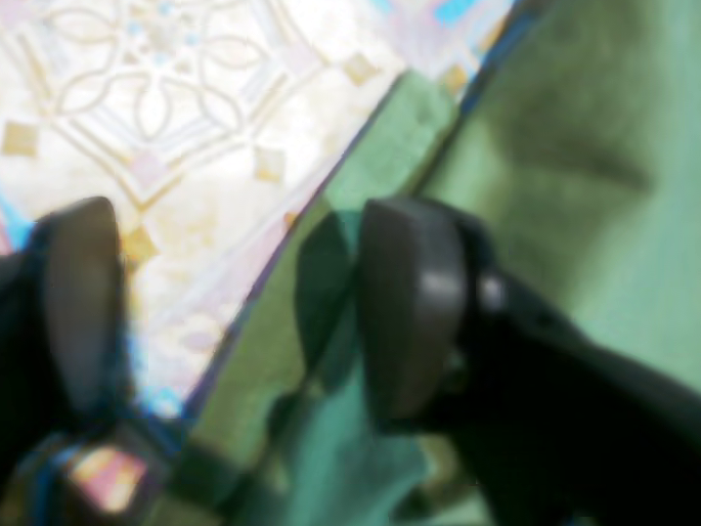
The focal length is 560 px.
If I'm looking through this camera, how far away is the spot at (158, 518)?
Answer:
0.103 m, roughly.
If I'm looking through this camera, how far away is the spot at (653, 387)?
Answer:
0.070 m, roughly.
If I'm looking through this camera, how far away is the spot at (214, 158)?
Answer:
0.114 m, roughly.
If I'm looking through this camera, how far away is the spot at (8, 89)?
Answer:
0.100 m, roughly.
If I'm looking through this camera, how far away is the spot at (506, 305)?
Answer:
0.085 m, roughly.
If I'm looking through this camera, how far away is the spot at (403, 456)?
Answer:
0.108 m, roughly.
